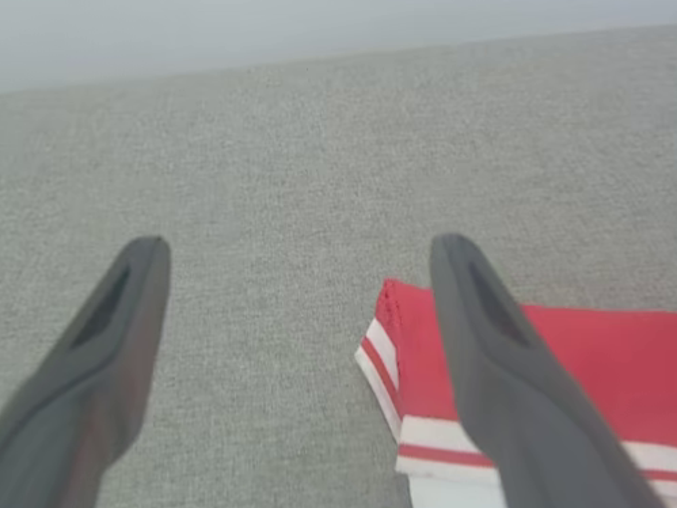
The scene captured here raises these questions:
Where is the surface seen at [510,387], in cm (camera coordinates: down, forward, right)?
(1.5, 7.8, 2.0)

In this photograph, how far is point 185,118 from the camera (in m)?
0.390

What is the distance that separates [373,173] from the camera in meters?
0.334

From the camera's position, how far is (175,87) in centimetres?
42.8

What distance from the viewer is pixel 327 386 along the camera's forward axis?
0.250 m

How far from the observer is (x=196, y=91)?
16.64 inches

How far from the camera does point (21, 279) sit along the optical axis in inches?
11.68

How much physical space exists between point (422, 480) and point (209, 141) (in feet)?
0.724

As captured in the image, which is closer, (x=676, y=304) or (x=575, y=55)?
(x=676, y=304)

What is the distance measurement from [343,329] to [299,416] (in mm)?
41

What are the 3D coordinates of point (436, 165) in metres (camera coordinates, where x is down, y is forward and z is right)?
(-0.046, 0.336, 0.050)

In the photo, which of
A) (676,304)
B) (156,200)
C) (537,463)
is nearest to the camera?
(537,463)

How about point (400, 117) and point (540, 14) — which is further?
point (540, 14)

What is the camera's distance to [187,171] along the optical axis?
13.62 inches

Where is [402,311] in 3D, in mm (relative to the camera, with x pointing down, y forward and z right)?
(21, 249, 24)

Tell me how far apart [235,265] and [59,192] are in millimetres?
115

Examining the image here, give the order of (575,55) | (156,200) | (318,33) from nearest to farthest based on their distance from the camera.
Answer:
(156,200)
(575,55)
(318,33)

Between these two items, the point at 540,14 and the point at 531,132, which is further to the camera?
the point at 540,14

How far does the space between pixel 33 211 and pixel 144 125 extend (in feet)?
0.289

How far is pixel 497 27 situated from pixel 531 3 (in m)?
0.037

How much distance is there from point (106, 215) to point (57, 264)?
0.115 ft

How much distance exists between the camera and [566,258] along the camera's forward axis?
0.939ft

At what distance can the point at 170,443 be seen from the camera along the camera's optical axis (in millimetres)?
237
